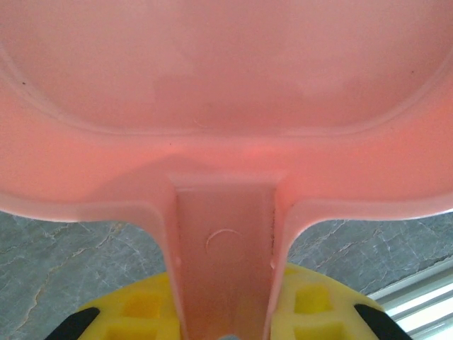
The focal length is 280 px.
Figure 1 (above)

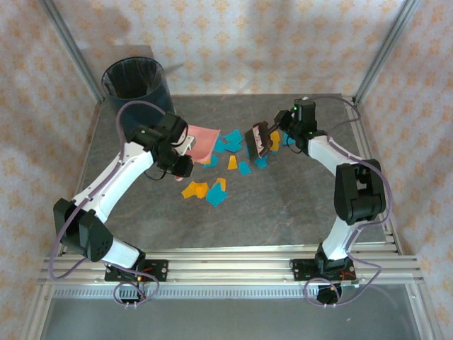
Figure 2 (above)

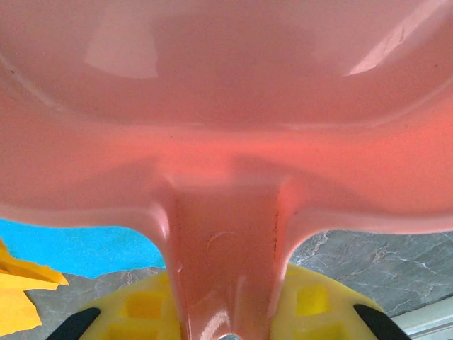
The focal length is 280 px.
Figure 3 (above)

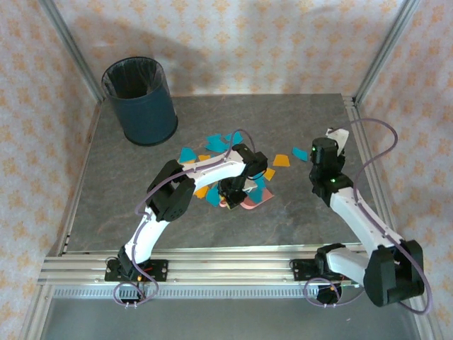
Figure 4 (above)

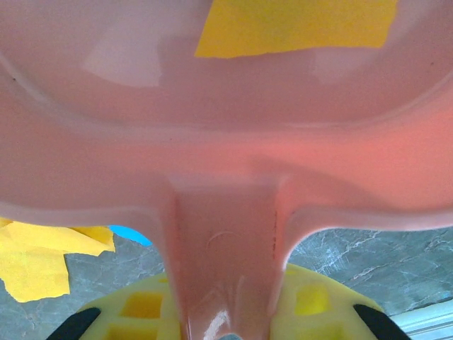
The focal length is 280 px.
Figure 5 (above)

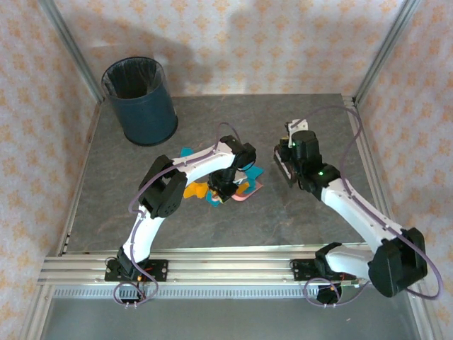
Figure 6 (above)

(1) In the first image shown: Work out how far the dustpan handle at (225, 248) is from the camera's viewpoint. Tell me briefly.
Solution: The dustpan handle at (225, 248) sits about 6.5 cm away.
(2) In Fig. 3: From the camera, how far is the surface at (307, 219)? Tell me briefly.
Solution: 5.4 cm, roughly.
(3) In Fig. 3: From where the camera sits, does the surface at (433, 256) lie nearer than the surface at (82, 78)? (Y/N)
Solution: N.
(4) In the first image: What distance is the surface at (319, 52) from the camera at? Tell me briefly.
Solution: Looks like 7.4 cm.
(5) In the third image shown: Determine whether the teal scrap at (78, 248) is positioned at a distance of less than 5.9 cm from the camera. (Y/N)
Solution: N.
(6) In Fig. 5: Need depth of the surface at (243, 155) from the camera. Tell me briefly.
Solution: I'd estimate 6.5 cm.
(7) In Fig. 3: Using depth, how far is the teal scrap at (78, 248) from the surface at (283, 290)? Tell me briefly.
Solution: Around 9.7 cm.
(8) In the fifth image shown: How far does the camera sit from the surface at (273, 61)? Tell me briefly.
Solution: Approximately 7.0 cm.
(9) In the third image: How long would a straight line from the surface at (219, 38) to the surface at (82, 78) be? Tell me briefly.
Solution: Somewhere around 3.8 cm.
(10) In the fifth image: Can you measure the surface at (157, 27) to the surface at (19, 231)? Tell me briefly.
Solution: It comes to 11.8 cm.
